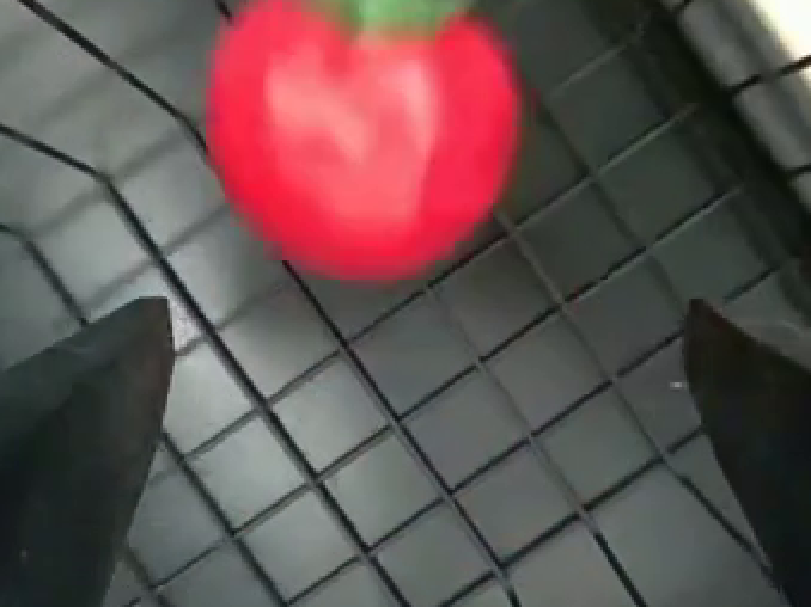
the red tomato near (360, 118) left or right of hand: Left
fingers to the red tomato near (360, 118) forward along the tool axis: 5.8 cm
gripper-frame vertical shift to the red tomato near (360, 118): Up: 1.8 cm
